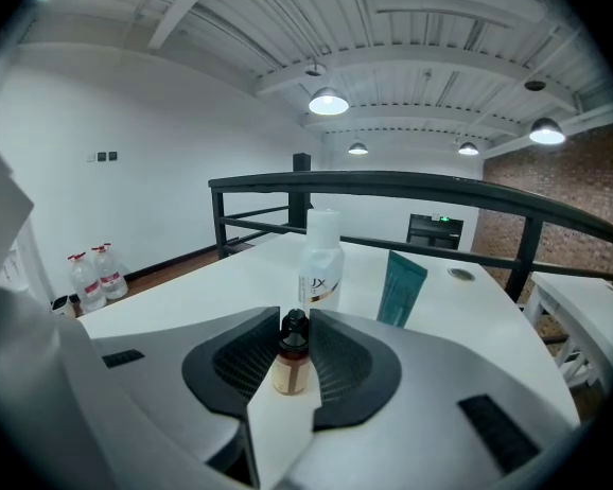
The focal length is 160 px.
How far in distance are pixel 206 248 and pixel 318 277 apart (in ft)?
8.315

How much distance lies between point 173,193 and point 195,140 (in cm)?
77.5

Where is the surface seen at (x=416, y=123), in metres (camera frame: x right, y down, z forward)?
(3.281, -3.437, 3.399)

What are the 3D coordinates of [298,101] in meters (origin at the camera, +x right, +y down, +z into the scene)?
(-0.142, -3.297, 2.848)

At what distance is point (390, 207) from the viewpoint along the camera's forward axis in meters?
4.900

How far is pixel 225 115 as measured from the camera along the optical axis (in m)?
1.791

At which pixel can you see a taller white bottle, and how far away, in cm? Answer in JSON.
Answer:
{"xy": [321, 261], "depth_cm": 12.7}

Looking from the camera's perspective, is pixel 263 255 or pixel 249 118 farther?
pixel 249 118

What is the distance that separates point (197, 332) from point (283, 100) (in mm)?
4257

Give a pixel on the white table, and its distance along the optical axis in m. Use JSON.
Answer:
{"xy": [195, 294], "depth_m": 0.221}

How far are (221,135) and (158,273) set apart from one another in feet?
6.931

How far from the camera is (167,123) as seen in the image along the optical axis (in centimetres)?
117.2

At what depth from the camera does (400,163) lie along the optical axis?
14.378 ft

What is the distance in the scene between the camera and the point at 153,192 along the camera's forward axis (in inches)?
52.08

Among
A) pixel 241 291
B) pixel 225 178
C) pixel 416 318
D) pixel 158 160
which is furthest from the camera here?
pixel 158 160

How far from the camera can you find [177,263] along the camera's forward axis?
1.791 metres

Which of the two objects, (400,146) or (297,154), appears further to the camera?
(400,146)

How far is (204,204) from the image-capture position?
1.971 metres

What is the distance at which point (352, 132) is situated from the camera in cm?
466.0
